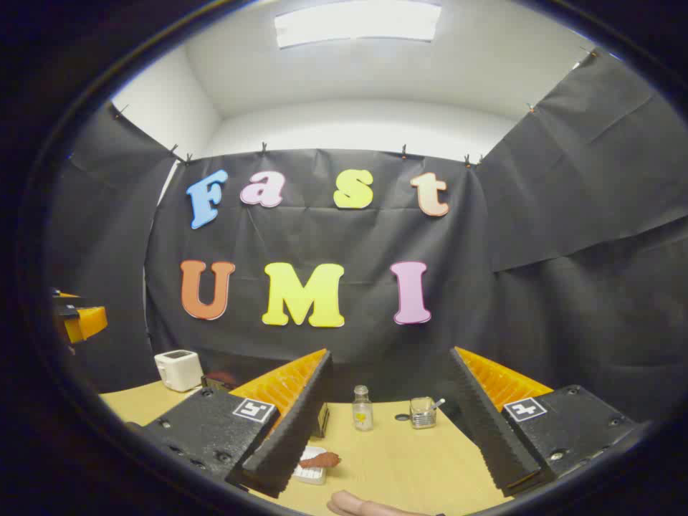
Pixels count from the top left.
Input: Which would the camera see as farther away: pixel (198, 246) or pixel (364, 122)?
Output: pixel (364, 122)
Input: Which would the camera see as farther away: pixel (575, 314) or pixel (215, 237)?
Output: pixel (215, 237)
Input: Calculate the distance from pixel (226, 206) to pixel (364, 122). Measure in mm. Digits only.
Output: 1327
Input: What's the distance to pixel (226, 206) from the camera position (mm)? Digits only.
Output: 1036
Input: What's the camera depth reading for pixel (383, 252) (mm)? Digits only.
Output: 986
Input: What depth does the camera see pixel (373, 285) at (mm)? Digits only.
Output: 958
